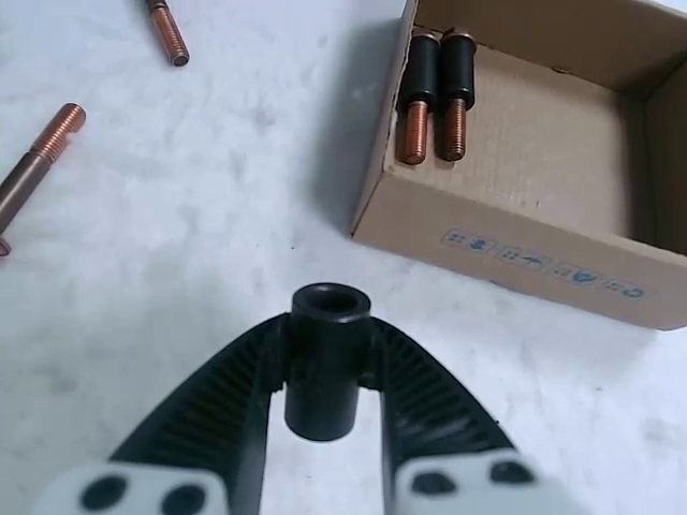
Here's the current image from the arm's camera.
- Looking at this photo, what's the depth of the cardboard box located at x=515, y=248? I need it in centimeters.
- 18.5 cm
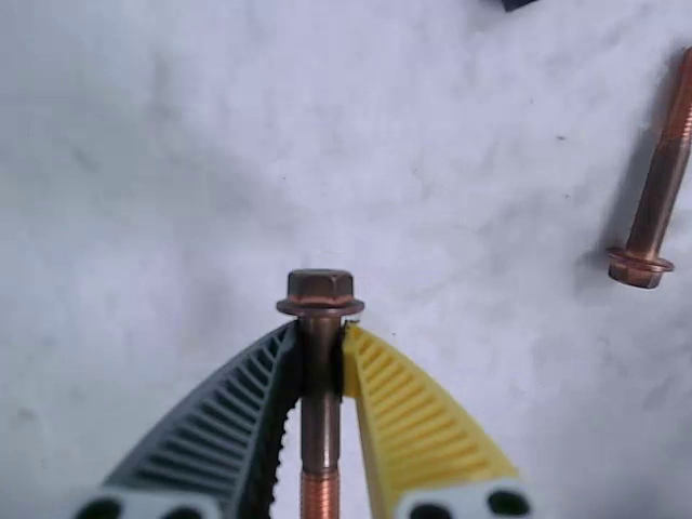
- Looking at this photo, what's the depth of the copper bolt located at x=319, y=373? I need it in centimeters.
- 11.9 cm
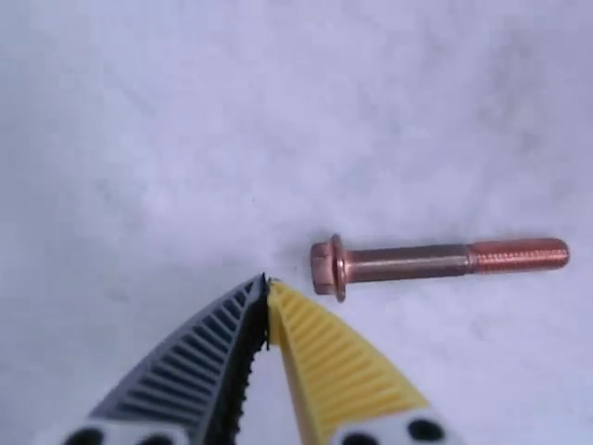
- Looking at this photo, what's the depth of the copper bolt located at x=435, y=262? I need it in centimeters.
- 12.6 cm
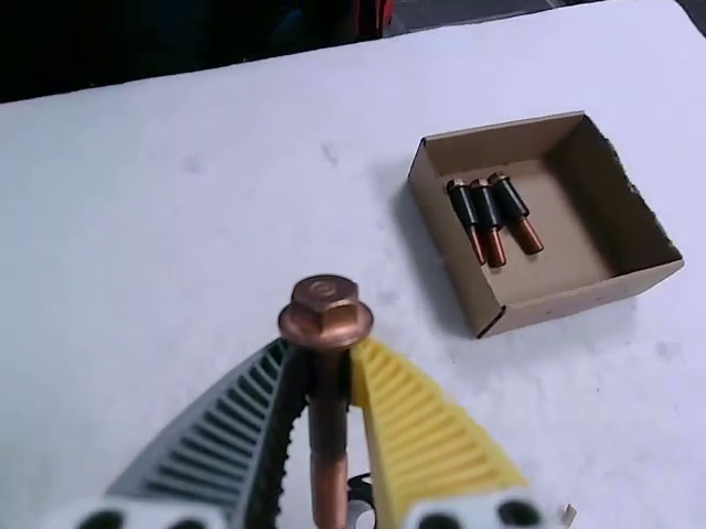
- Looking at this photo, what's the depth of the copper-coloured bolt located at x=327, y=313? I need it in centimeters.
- 11.4 cm
